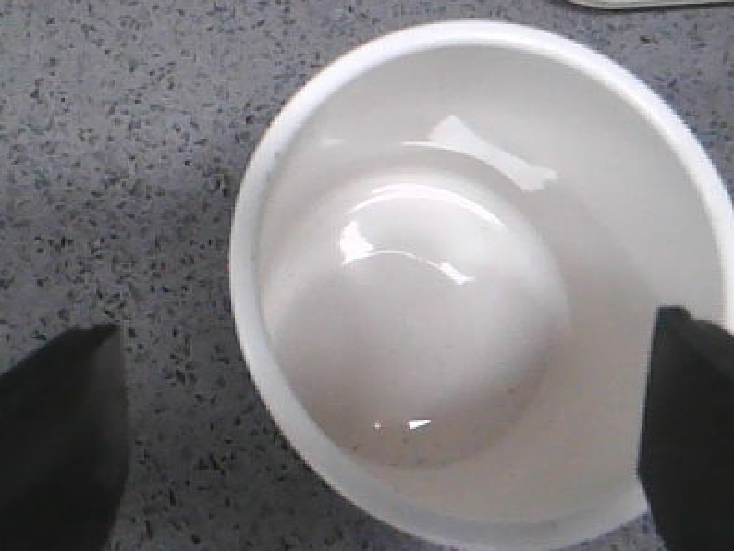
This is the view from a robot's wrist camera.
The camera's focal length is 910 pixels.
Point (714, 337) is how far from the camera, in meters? 0.108 meters.
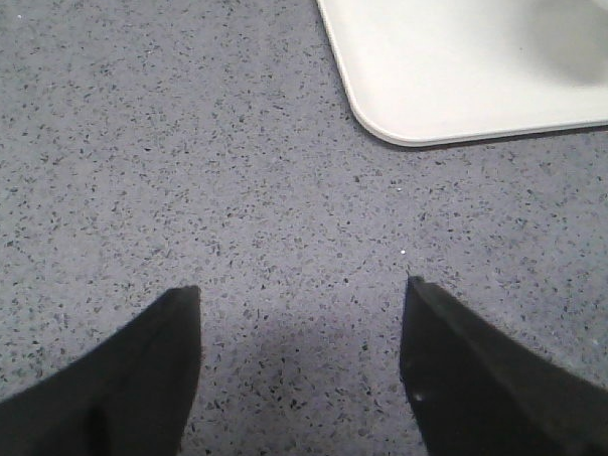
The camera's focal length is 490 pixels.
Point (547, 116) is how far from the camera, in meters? 0.306 meters.
